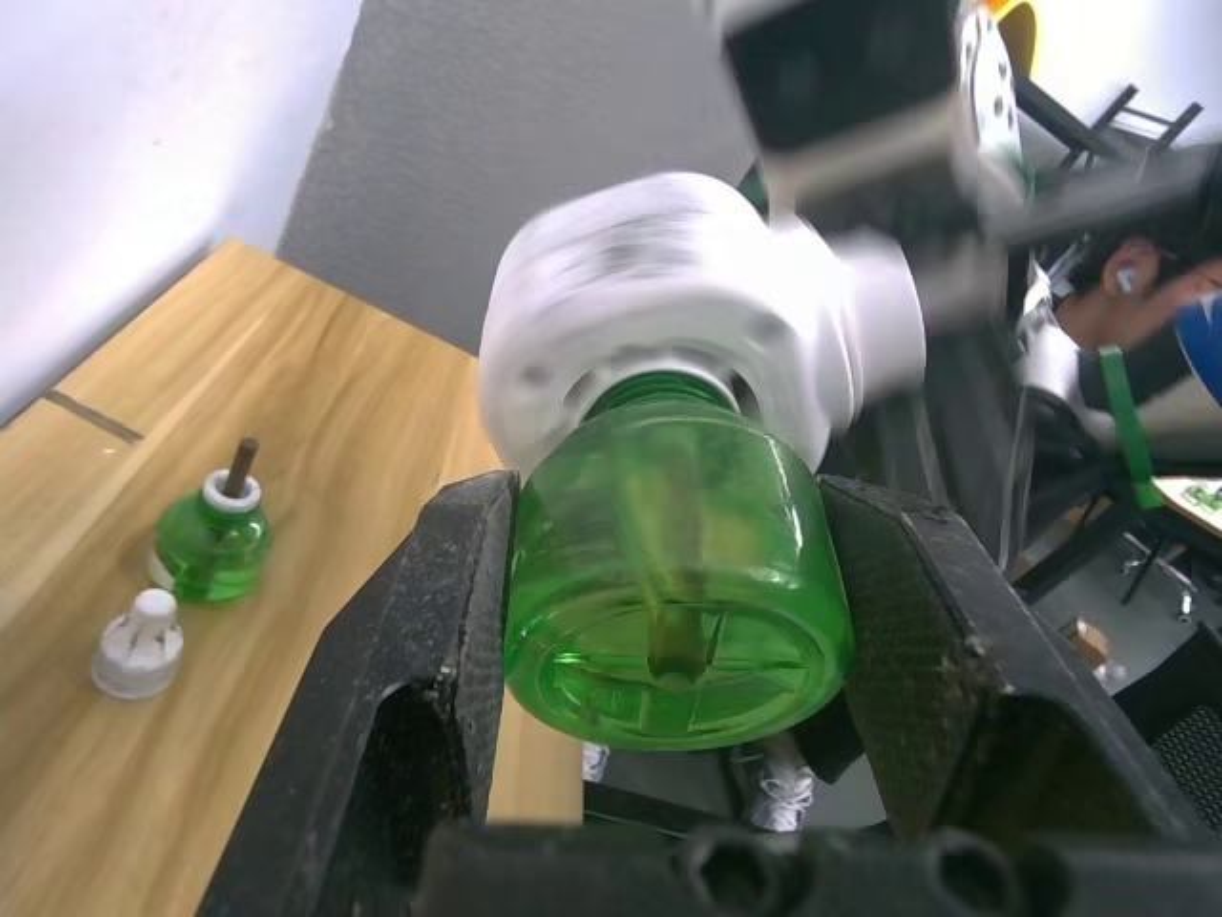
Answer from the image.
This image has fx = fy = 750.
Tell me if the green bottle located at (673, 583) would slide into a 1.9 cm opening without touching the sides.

no

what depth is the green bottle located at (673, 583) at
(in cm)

roughly 7.6 cm

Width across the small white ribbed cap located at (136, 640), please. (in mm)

roughly 21 mm

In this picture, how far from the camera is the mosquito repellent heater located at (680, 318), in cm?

roughly 11.2 cm

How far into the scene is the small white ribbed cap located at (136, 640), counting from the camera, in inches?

roughly 8.0 in

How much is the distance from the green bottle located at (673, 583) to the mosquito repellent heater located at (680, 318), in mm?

roughly 49 mm

